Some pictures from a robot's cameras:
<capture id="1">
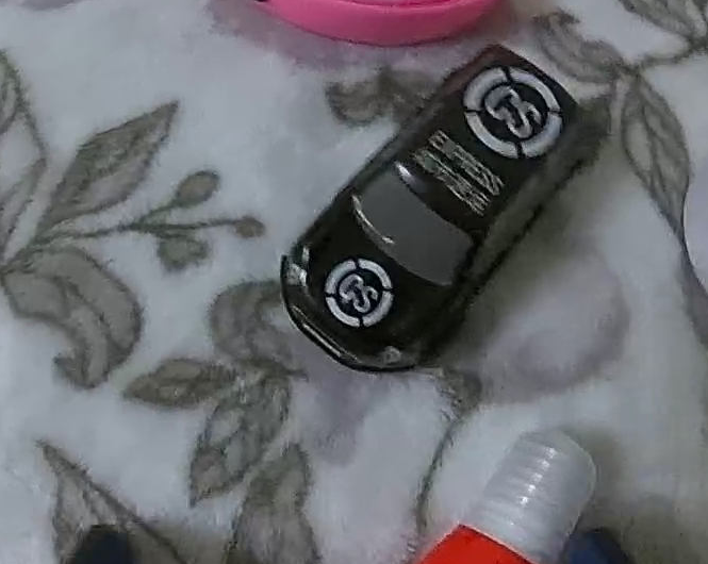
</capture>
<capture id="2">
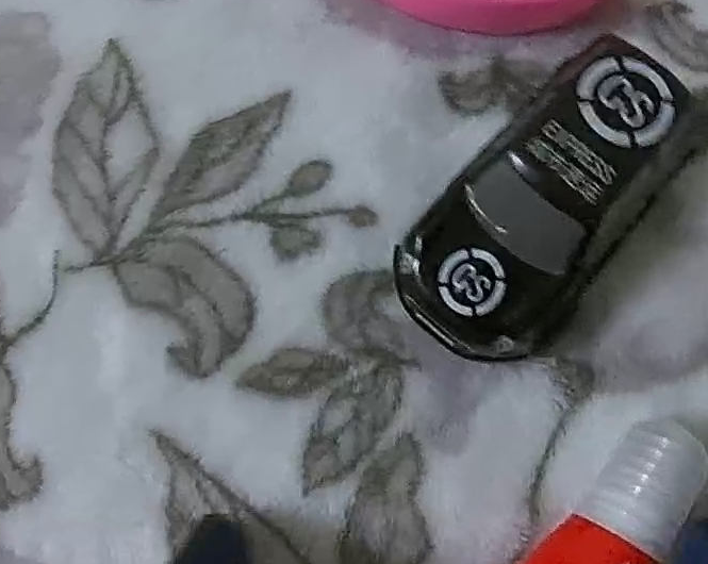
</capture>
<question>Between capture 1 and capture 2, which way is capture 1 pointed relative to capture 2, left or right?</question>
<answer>right</answer>
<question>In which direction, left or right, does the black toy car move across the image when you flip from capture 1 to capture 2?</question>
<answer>right</answer>
